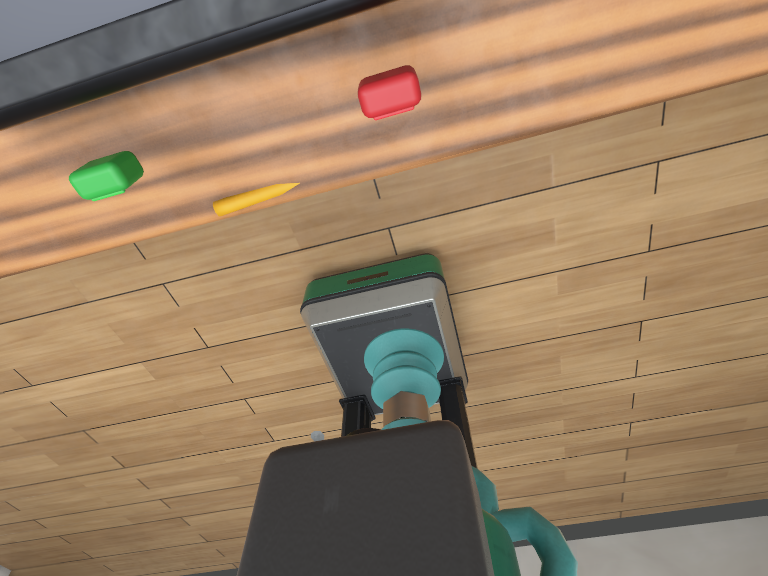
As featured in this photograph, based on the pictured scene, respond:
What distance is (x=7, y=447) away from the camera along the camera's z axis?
213.0 centimetres

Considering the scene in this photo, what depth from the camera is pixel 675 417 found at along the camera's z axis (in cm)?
202.7

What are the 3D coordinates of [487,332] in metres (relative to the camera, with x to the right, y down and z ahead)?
(0.413, 0.177, 1.703)

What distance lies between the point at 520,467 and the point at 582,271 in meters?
1.25

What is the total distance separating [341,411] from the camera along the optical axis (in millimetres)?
1984

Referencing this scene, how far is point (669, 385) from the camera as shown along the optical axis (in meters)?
1.89

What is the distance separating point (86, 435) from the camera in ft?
6.82

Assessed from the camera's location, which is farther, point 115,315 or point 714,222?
point 115,315

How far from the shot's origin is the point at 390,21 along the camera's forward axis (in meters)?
0.41

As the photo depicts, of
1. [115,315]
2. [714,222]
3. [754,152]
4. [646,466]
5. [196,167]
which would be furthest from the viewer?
[646,466]

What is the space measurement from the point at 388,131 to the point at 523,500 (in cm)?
256.3

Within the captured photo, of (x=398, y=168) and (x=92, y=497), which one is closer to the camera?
(x=398, y=168)

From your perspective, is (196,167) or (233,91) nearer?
(233,91)

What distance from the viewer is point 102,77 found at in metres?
0.35

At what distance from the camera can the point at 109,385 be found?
1.87m

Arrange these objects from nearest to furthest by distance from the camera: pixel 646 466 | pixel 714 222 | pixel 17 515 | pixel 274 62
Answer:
pixel 274 62 < pixel 714 222 < pixel 646 466 < pixel 17 515

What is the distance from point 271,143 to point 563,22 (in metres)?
0.32

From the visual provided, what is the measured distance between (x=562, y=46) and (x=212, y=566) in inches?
141.68

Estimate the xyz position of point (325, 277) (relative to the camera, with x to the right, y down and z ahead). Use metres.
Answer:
(-0.204, -0.037, 1.490)

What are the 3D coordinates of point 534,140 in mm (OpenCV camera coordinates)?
(444, -435, 1260)

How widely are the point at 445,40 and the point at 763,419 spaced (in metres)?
2.54

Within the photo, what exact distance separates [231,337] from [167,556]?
7.021 ft

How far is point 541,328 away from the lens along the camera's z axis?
169.2cm
